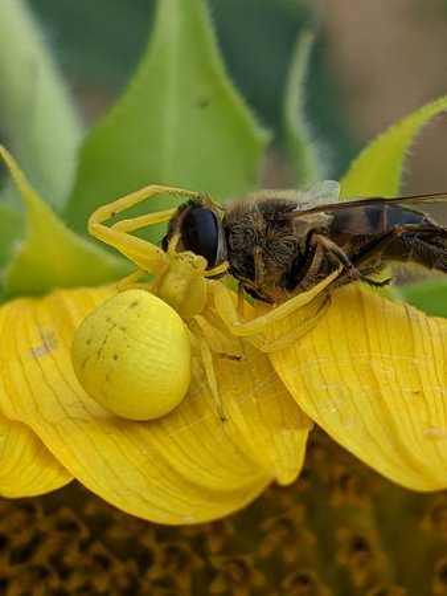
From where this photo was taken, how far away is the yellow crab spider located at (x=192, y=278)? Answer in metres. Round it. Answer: Roughly 0.10 metres.
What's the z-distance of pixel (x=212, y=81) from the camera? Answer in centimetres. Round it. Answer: Somewhere near 11 centimetres.
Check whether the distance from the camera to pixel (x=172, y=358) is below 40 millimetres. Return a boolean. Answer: False
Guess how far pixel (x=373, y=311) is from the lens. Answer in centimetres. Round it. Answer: Somewhere near 10 centimetres.
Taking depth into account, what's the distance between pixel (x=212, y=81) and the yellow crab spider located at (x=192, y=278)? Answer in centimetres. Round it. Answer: About 2 centimetres.
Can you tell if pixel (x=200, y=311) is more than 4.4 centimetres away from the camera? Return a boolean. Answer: True
